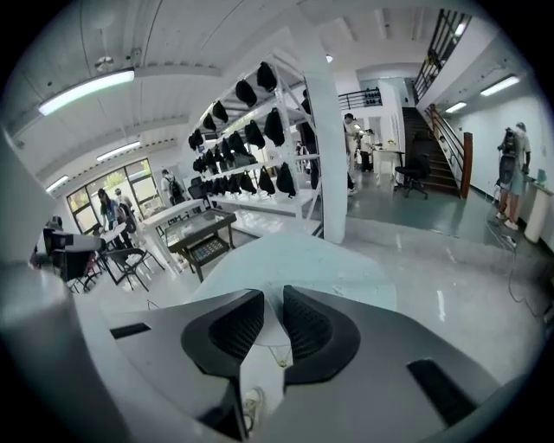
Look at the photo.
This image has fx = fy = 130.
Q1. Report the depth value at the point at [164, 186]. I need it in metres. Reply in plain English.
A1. The point at [164, 186] appears at a camera distance of 2.80 metres.

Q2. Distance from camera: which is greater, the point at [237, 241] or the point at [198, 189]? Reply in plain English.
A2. Looking at the point at [237, 241] and the point at [198, 189], the one further back is the point at [198, 189].

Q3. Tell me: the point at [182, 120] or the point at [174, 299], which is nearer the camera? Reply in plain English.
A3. From the camera's viewpoint, the closer of the point at [182, 120] and the point at [174, 299] is the point at [174, 299].

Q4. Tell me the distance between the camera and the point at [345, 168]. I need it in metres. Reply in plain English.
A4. The depth at the point at [345, 168] is 1.22 metres.

